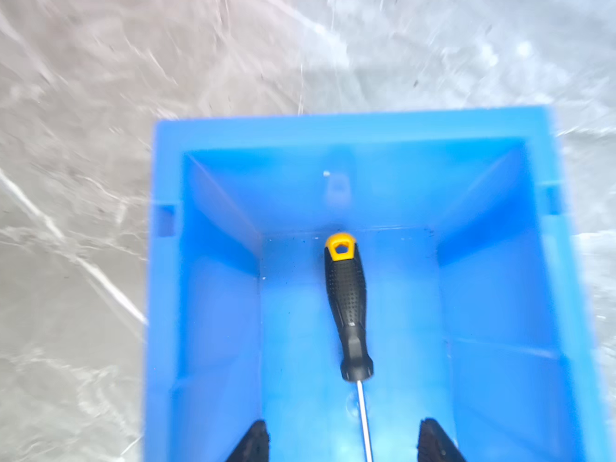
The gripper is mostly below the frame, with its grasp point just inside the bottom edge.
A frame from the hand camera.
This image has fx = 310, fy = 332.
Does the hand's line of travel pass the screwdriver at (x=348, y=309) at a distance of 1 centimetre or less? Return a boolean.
False
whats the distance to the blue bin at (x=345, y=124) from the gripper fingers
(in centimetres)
10.2 centimetres
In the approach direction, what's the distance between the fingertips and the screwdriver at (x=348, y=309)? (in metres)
0.096 metres
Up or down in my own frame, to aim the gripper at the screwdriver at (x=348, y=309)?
Down
